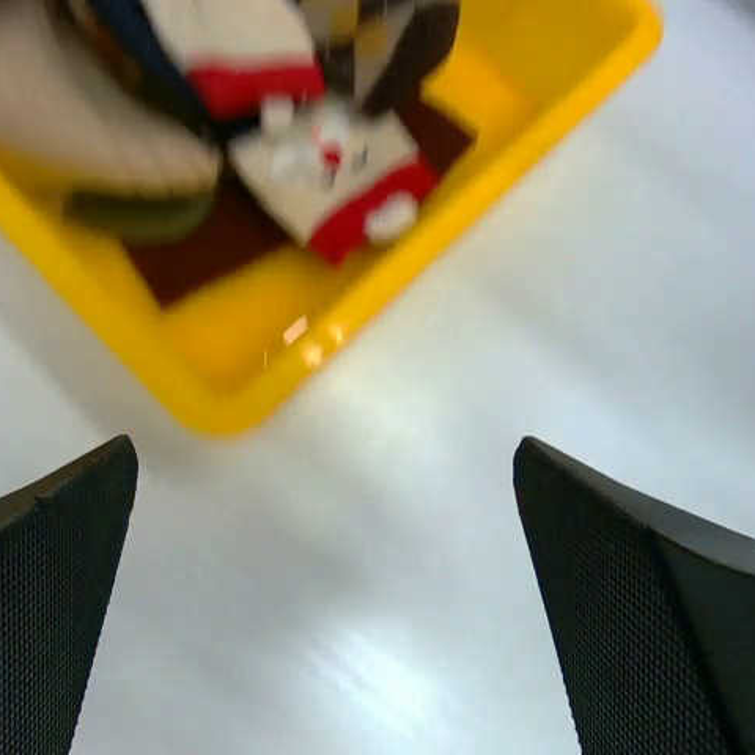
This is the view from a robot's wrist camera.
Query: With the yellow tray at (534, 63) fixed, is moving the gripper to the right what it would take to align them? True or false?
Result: true
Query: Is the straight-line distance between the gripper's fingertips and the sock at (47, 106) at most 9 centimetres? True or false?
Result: false
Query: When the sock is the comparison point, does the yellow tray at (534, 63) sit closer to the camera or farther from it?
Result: farther
